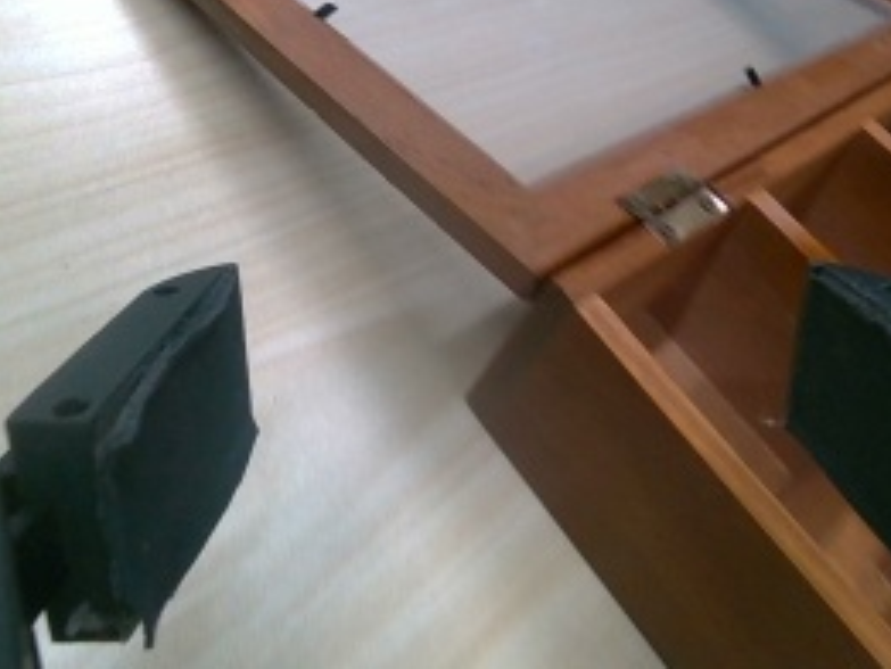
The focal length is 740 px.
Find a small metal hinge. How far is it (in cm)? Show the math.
Location: (674, 203)
Edge pixels: (659, 180), (691, 233)
Size in pixels = sqrt((691 - 659)^2 + (233 - 180)^2) = 62 px
Physical size ≈ 1.4 cm
Depth = focal length * physical size / size in pixels = 740 * 1.4 / 62 = 16.7 cm
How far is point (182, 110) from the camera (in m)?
0.198
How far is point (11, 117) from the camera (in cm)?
18.0
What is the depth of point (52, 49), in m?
0.197
